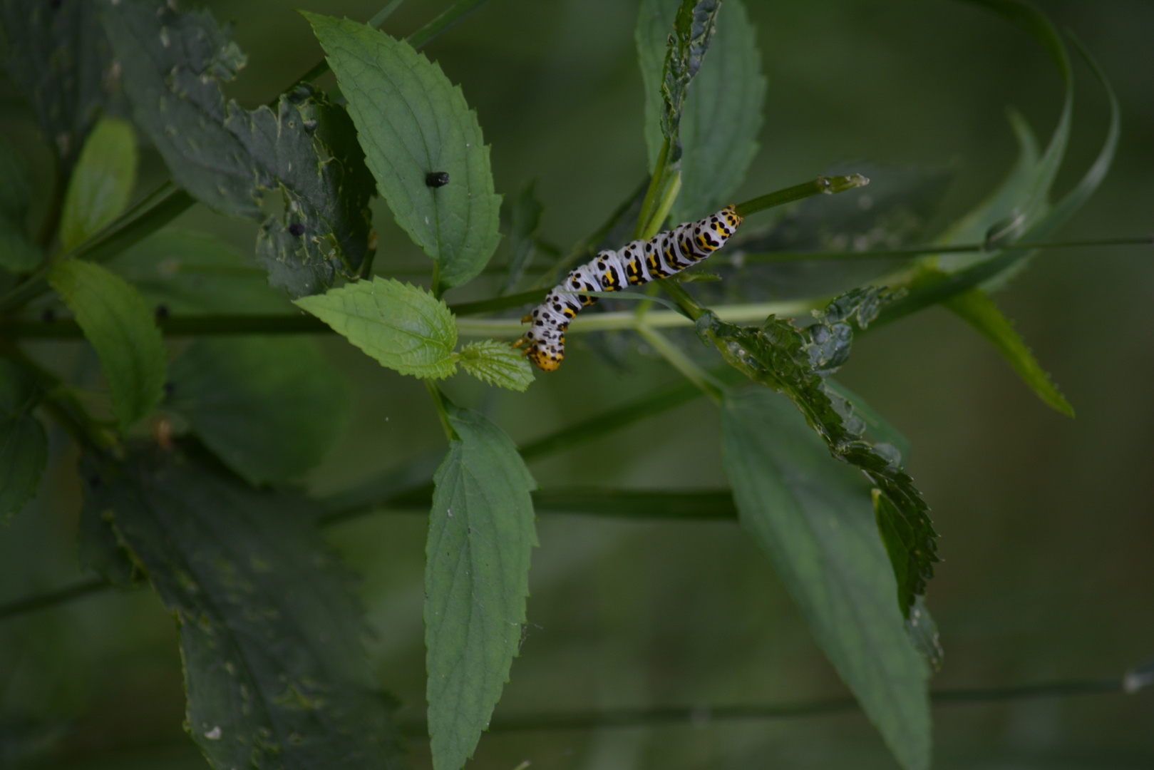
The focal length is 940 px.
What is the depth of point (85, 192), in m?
0.161
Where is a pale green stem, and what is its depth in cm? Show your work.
Pixel: (630, 319)
Edge pixels: (457, 329), (820, 305)
Size in pixels = sqrt((820 - 457)^2 + (329 - 305)^2) = 364 px
Actual size ≈ 6.3 cm
Distance from the camera = focal length * actual size / size in pixels = 940 * 6.3 / 364 = 16.3 cm
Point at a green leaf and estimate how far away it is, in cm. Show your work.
Pixel: (831, 411)
Edge pixels: (771, 316), (932, 575)
Size in pixels = sqrt((932 - 771)^2 + (575 - 316)^2) = 305 px
Actual size ≈ 4.1 cm
Distance from the camera = focal length * actual size / size in pixels = 940 * 4.1 / 305 = 12.6 cm
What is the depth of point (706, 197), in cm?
16.8
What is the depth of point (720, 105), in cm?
16.6
